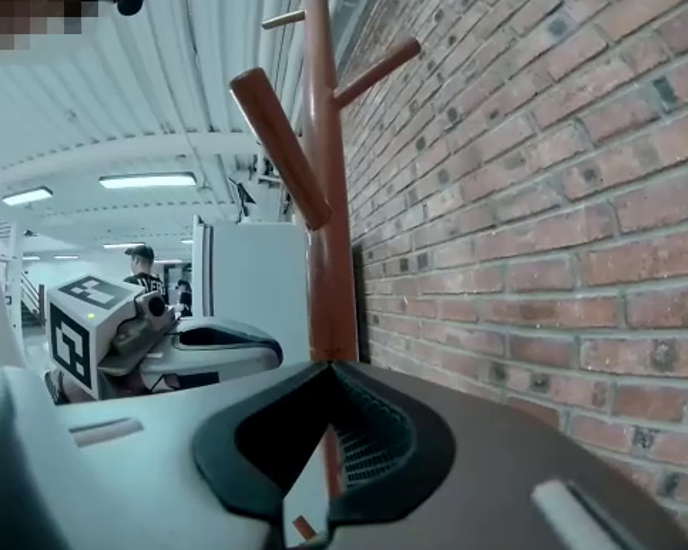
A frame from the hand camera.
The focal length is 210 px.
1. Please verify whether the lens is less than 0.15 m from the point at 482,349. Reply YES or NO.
NO
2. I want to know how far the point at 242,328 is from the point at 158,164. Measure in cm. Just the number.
337.2
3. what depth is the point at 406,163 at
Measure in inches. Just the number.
21.4
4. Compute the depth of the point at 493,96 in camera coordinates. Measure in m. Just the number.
0.271
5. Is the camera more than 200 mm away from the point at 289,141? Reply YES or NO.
NO
